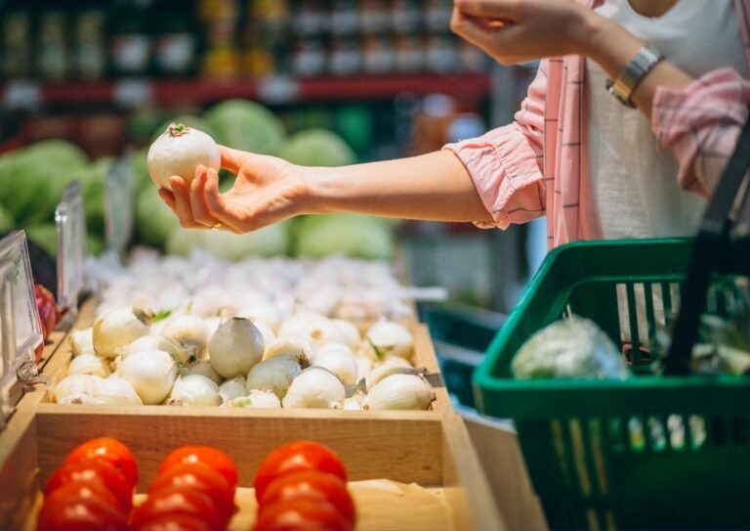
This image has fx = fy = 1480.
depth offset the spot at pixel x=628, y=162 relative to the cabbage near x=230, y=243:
-99 cm
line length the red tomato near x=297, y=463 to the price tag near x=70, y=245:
63 cm
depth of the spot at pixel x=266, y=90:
283 cm
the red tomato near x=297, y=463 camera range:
124 cm
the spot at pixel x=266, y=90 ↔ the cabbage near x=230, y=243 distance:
56 cm
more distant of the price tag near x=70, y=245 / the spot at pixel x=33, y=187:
the spot at pixel x=33, y=187
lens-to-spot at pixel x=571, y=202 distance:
139 cm
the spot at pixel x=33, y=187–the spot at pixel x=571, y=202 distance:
114 cm
